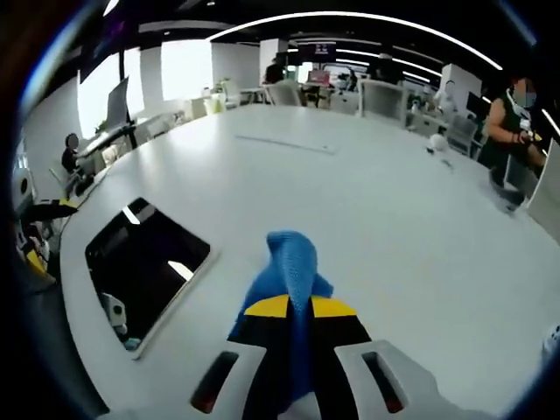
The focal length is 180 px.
Query: What's the depth to the table located at <376, 201>?
Result: 10.3 in
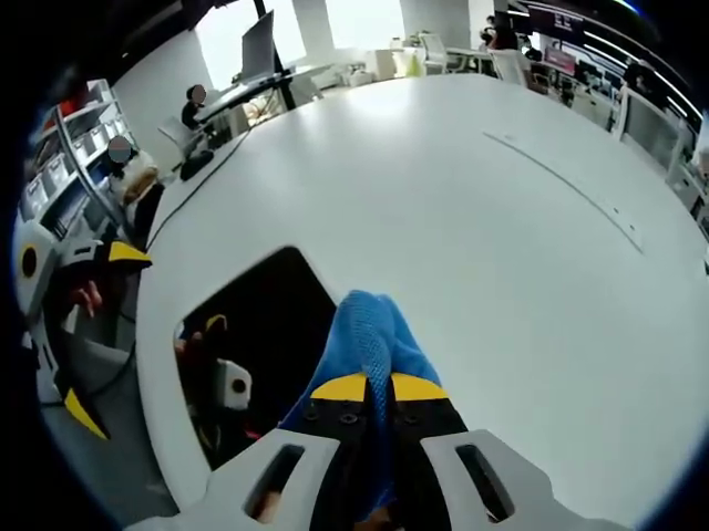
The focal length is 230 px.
Query: What's the depth to the spot at <442, 190>?
Result: 8.6 in
